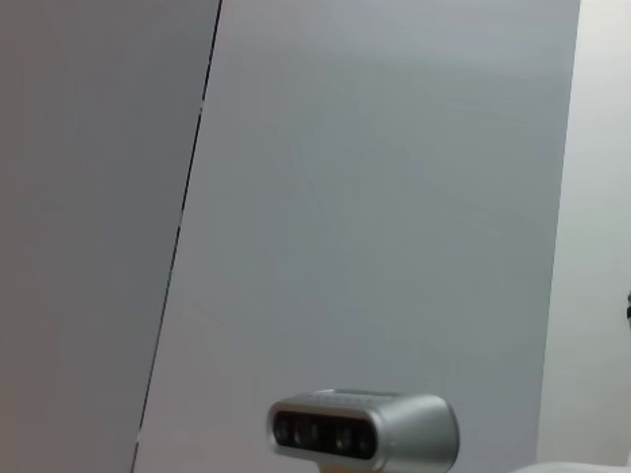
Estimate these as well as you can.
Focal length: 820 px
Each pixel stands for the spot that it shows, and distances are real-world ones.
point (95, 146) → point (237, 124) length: 22.0 centimetres
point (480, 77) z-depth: 86.9 centimetres
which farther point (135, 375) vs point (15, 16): point (135, 375)
